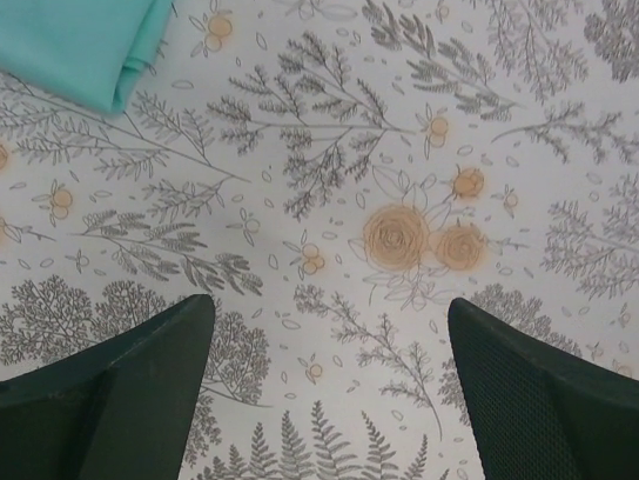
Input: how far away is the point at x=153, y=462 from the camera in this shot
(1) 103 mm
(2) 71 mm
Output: 1
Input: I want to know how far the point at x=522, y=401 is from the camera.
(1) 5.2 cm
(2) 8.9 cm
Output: 2
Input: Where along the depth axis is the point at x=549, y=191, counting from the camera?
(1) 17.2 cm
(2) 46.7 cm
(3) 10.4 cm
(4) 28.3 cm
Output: 4
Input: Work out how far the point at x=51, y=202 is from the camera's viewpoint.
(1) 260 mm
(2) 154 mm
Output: 1
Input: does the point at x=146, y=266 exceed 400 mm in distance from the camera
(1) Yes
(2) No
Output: 2
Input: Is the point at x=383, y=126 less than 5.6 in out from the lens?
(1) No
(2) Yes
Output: 1
